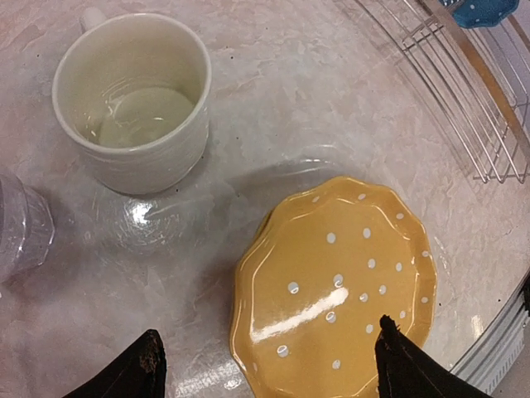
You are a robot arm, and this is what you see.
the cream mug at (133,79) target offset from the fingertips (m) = 0.099 left / 0.084 up / 0.150 forward
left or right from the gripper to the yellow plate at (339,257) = right
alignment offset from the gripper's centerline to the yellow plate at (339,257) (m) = 0.055 right / 0.045 down
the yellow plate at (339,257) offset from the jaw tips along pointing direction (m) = 0.108
